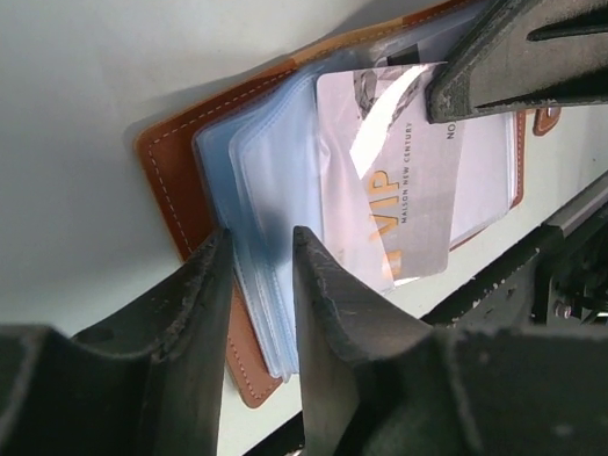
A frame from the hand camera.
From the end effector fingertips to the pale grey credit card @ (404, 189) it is 60 mm.
